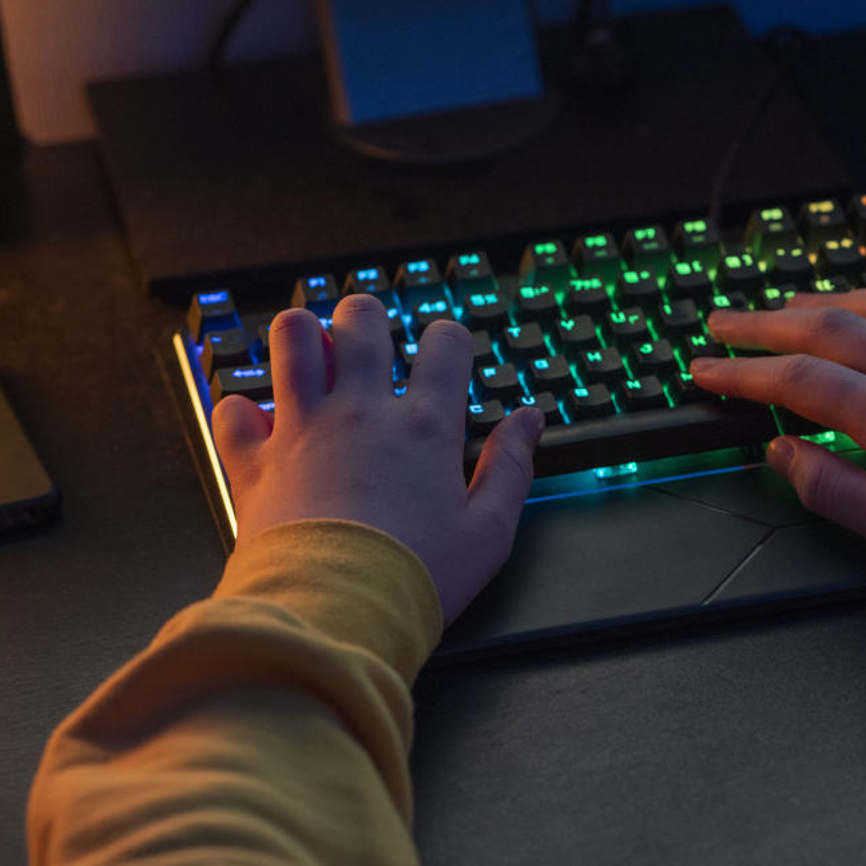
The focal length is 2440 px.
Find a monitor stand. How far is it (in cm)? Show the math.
Position in the image: (354, 206)
Opposite edges: (115, 193), (813, 120)
Apparent size = sqrt((813 - 115)^2 + (193 - 120)^2) = 702 px
Actual size: about 30.5 cm
Depth = focal length * actual size / apparent size = 2440 * 30.5 / 702 = 106.0 cm
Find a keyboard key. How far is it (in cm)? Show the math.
Position in the image: (648, 436)
Opposite edges: (465, 459), (771, 418)
Apparent size = sqrt((771 - 465)^2 + (459 - 418)^2) = 309 px
Actual size: about 11.2 cm
Depth = focal length * actual size / apparent size = 2440 * 11.2 / 309 = 88.4 cm
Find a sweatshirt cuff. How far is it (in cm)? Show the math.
Position in the image: (342, 587)
Opposite edges: (235, 543), (441, 626)
Apparent size = sqrt((441 - 235)^2 + (626 - 543)^2) = 222 px
Actual size: about 7.3 cm
Depth = focal length * actual size / apparent size = 2440 * 7.3 / 222 = 80.2 cm
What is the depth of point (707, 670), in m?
0.831
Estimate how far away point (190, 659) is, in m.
0.754
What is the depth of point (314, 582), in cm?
79.8
